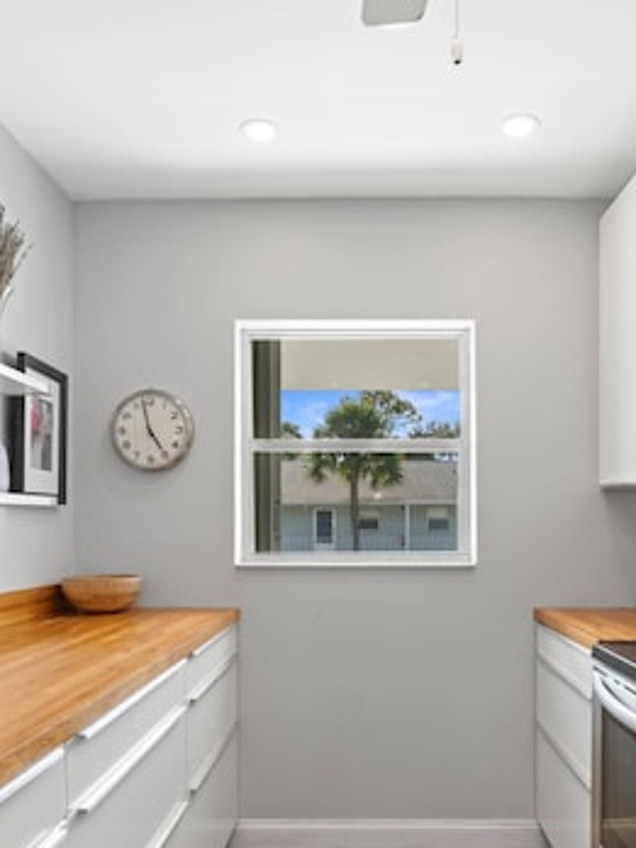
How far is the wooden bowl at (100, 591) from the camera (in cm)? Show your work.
Endpoints: (59, 589), (141, 589)
Actual span ≈ 28.3 cm
Span in the image = 141 − 59 = 82 px
Focal length ≈ 850 px
Distance = focal length × actual span / span in the image = 850 × 28.3 / 82 = 293.4 cm
